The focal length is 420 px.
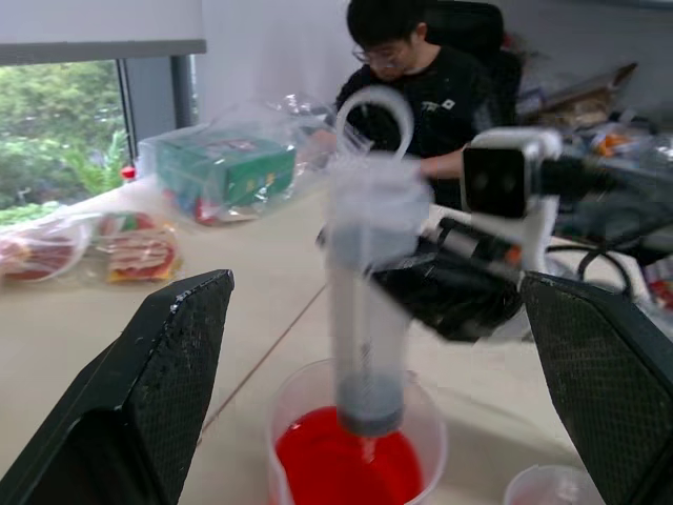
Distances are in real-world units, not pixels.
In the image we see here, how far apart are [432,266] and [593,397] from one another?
0.104 m

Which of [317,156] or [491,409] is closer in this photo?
[491,409]

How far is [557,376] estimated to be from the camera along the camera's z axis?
85mm

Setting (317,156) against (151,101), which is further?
(151,101)

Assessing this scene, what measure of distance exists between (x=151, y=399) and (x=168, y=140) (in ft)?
1.900

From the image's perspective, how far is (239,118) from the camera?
630mm

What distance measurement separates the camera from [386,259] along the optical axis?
16.3 centimetres

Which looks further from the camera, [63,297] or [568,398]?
[63,297]

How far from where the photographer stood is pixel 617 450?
6.7 cm

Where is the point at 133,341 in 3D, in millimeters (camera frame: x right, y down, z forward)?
(-32, 14, 65)

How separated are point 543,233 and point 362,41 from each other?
93.8 cm

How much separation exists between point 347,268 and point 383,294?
0.018 meters

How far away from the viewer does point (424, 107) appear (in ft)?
3.732

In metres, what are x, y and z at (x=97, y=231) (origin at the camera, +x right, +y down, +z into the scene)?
(-0.239, -0.022, 0.410)

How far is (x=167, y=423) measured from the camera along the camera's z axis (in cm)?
6.5

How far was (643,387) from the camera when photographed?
6.2 cm

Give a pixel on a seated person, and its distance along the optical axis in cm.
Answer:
(414, 84), 113.3 cm

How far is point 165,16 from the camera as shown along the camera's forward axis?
0.805 metres
